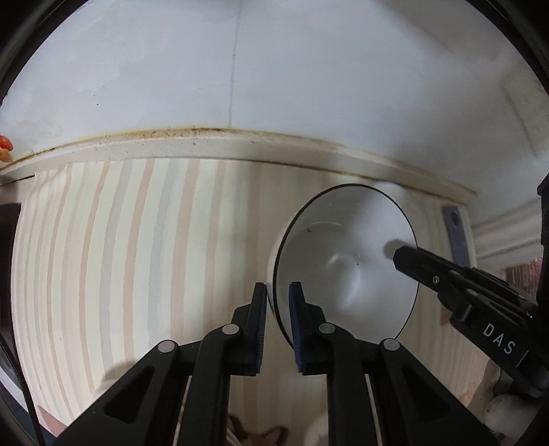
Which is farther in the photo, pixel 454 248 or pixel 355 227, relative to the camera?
pixel 454 248

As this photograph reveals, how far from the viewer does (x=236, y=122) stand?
213 millimetres

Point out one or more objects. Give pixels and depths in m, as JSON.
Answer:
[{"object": "pale striped wooden tabletop", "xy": [120, 257], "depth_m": 0.186}]

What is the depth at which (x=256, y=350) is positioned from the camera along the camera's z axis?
0.224 ft

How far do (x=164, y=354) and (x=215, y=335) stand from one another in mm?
20

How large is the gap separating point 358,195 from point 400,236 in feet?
0.152

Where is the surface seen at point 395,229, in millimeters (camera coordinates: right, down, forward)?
(92, -3, 139)

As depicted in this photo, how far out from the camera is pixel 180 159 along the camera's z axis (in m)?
0.222

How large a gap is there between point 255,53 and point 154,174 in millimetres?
169

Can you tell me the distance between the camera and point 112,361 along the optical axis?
156 millimetres

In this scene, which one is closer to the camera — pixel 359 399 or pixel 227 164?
pixel 359 399

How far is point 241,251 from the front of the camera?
21.3 cm

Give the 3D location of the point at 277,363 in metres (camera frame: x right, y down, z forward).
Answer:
(0.005, 0.137, 0.193)

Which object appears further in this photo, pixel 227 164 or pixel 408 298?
pixel 227 164

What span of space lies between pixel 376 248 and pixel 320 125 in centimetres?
14.9

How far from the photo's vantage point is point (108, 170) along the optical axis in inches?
7.94

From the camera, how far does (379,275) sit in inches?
5.98

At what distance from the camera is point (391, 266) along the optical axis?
149mm
